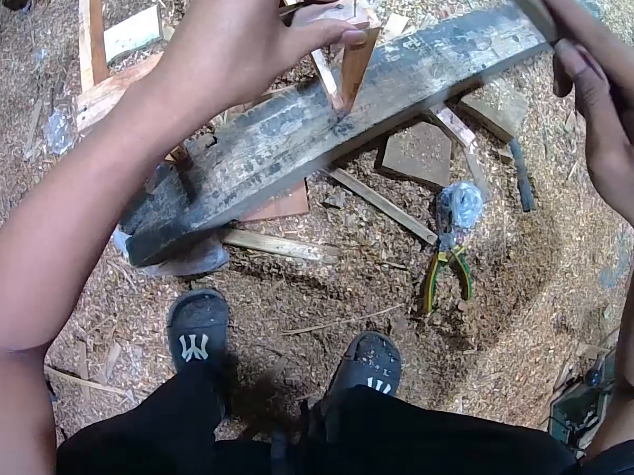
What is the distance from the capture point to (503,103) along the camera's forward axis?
0.496 m

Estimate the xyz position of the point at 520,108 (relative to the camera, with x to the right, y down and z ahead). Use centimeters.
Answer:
(39.7, -23.9, 50.1)

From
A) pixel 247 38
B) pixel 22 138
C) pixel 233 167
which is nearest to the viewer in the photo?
pixel 247 38

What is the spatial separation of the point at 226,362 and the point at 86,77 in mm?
492

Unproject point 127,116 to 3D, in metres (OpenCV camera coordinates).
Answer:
(-0.102, -0.065, 0.146)

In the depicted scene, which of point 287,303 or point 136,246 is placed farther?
point 287,303

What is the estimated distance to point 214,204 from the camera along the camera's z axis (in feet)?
1.425

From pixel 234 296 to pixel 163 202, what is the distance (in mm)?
208

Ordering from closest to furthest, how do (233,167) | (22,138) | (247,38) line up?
(247,38) < (233,167) < (22,138)

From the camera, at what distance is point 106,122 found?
14.8 centimetres

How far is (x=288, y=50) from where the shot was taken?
6.57 inches

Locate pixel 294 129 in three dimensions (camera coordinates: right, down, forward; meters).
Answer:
(-0.031, -0.151, 0.435)

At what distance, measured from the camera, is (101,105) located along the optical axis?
0.191m

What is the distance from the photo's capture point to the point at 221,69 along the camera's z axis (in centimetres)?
14.6

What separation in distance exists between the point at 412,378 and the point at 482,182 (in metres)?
0.400

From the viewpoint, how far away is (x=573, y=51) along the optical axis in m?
0.106

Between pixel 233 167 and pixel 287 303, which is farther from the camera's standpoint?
pixel 287 303

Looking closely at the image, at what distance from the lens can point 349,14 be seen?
18.8 cm

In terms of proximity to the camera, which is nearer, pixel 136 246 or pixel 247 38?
pixel 247 38

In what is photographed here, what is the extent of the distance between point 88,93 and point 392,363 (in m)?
0.588

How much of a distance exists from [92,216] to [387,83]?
423 millimetres

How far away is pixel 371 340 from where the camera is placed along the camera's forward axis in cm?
55.6

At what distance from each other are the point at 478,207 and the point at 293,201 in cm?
32.0
